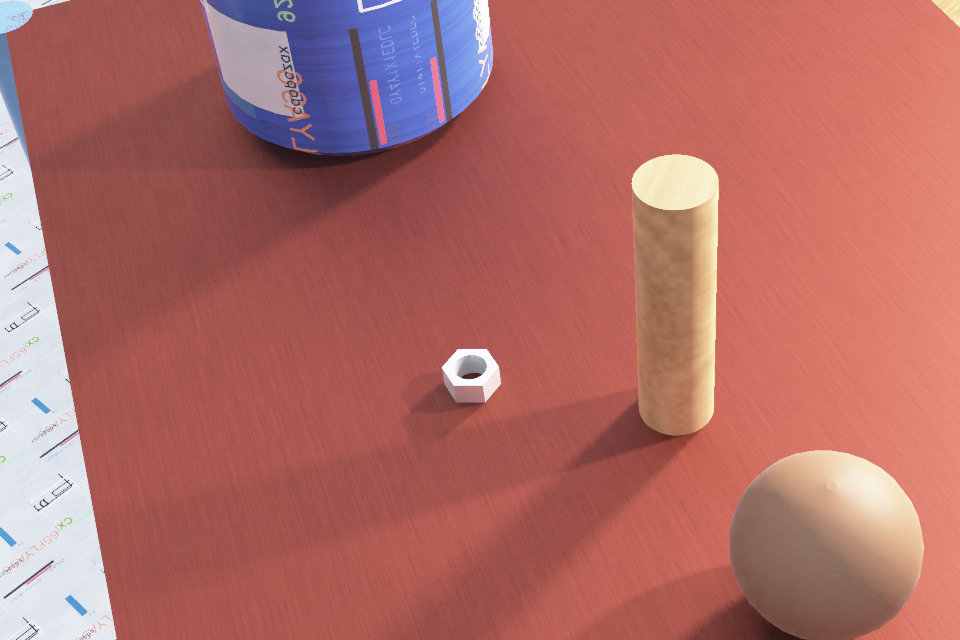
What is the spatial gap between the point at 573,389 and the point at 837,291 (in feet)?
0.26

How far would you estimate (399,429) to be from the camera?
1.252 ft

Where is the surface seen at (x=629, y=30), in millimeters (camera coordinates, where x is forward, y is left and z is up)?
(496, -50, 96)

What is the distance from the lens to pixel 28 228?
271.0cm

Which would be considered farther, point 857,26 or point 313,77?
point 857,26

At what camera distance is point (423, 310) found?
41.2 cm

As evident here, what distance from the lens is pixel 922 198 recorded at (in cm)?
42.4

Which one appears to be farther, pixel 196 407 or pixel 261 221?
pixel 261 221

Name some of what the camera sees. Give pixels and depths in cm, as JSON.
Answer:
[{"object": "ball", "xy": [826, 546], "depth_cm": 30.0}, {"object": "nut", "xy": [471, 365], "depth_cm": 39.1}]

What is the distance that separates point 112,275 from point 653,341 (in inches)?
6.70

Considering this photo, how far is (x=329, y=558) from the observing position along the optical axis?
0.35 metres

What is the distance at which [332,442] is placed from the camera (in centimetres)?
38.1

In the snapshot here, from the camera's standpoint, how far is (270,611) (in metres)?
0.35

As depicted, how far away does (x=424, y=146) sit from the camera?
0.46 meters

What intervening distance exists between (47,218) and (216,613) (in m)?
0.16

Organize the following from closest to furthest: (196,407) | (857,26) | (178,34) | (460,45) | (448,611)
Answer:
(448,611) → (196,407) → (460,45) → (857,26) → (178,34)

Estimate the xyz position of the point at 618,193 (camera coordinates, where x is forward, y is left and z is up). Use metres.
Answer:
(0.438, -0.041, 0.037)
